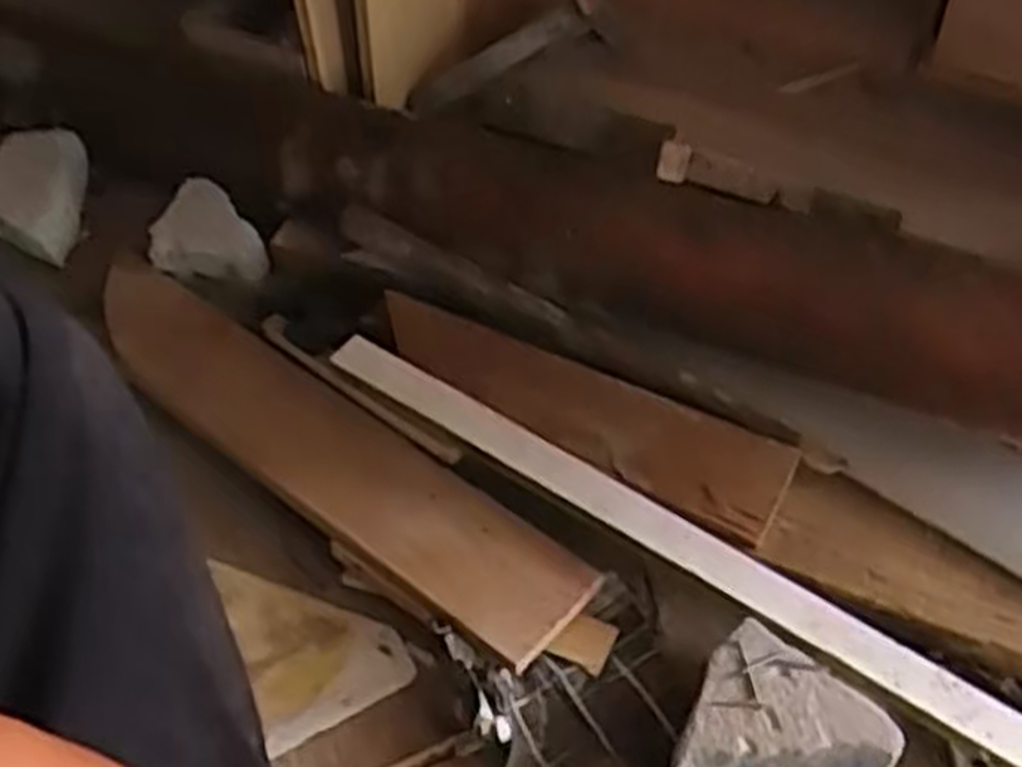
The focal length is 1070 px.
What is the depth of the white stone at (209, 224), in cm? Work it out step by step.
Opposite edges: (148, 252), (267, 252)
Real size ≈ 11.1 cm
Size in pixels = 267 - 148 = 119 px
Depth = focal length · real size / size in pixels = 1070 · 11.1 / 119 = 99.8 cm
